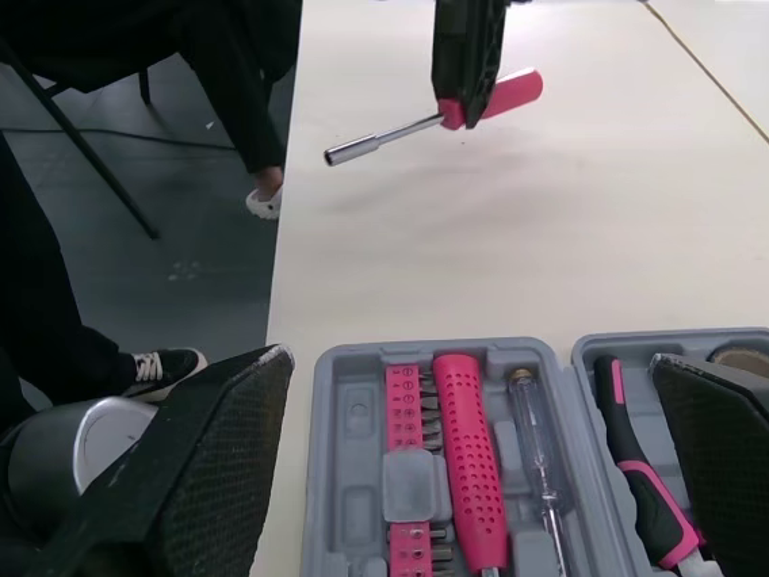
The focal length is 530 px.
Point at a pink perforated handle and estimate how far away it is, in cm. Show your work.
Pixel: (474, 473)
Endpoints: (454, 355), (487, 568)
Apparent size = √((487 - 454)² + (568 - 355)²) = 216 px
Real size ≈ 9.8 cm
Distance = focal length × real size / apparent size = 530 × 9.8 / 216 = 24.0 cm
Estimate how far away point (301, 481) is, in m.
0.23
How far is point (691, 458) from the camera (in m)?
0.09
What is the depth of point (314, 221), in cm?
34.6
